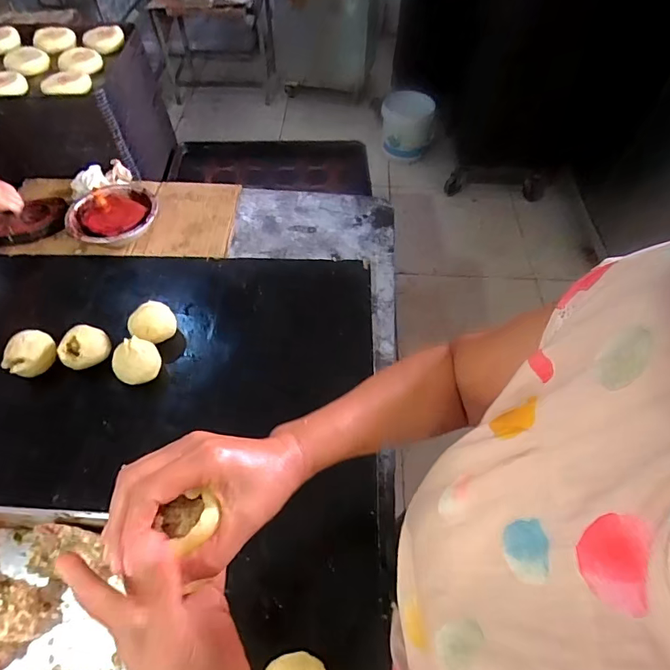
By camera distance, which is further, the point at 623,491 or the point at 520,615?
the point at 520,615

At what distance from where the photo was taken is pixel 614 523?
0.227 meters

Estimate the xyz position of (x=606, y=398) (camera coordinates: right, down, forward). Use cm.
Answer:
(14.5, 3.4, 24.1)

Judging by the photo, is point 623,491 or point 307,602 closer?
point 623,491

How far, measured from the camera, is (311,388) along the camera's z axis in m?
0.820

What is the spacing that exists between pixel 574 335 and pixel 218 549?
252 millimetres

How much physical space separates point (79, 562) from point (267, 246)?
781mm

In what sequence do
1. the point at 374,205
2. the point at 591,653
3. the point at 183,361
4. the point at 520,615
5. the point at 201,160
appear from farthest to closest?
the point at 201,160
the point at 374,205
the point at 183,361
the point at 520,615
the point at 591,653

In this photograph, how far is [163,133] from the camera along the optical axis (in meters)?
1.365

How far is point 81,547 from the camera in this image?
56.8 centimetres

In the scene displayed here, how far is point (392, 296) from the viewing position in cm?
91.1

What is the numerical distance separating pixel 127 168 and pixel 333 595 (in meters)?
1.060

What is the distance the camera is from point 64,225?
3.179 ft

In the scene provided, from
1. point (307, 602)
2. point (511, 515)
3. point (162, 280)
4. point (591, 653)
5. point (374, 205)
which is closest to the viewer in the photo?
point (591, 653)

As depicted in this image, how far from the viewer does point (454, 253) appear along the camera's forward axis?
2.184 meters

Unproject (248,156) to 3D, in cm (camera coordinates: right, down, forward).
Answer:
(-27.9, -57.8, 145.5)

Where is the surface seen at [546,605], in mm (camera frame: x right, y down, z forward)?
(116, 149, 248)

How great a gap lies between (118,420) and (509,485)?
700mm

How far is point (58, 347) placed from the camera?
2.425 feet

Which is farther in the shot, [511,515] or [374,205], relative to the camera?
[374,205]

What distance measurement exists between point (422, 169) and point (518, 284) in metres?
0.927

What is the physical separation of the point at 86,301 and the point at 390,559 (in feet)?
2.365

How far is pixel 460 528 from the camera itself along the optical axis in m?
0.307
